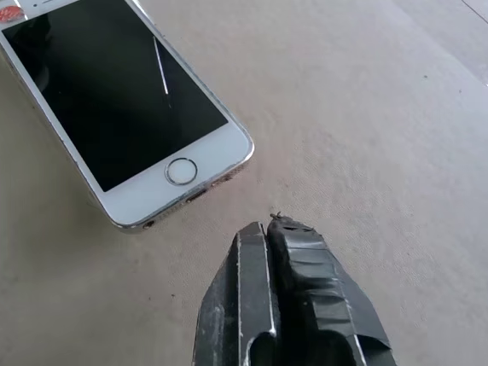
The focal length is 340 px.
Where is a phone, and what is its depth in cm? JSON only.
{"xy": [183, 149], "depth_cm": 12.0}
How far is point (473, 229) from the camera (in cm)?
13.8
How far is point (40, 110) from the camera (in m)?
0.119
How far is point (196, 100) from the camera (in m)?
0.129
